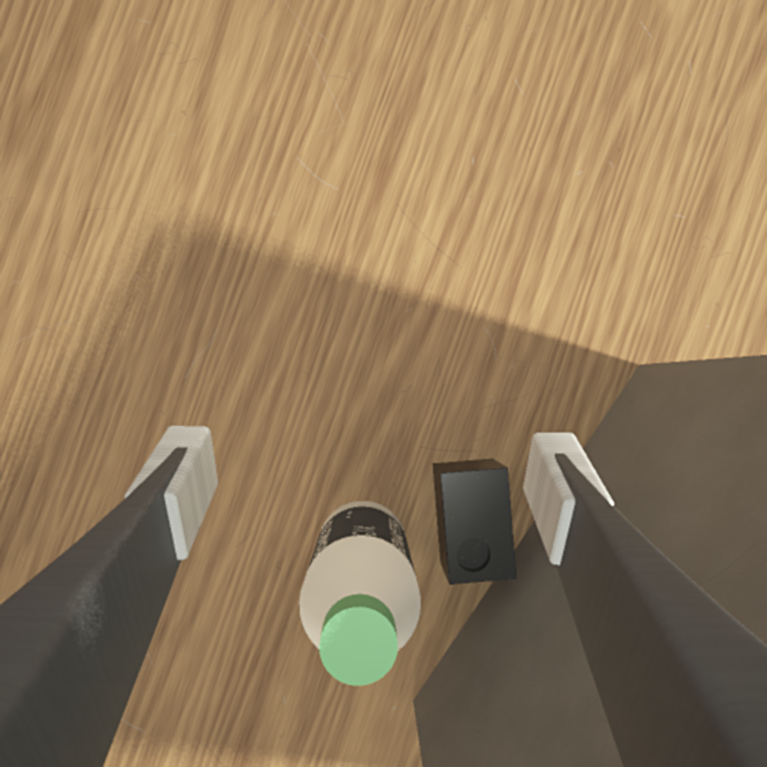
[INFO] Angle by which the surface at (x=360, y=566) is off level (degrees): 61
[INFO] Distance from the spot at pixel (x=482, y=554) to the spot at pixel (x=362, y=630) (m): 0.119
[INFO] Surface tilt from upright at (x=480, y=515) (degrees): 90
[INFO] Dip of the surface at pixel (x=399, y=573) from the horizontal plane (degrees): 61
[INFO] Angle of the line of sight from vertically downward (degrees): 2
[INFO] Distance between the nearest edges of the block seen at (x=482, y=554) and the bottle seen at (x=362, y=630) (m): 0.020
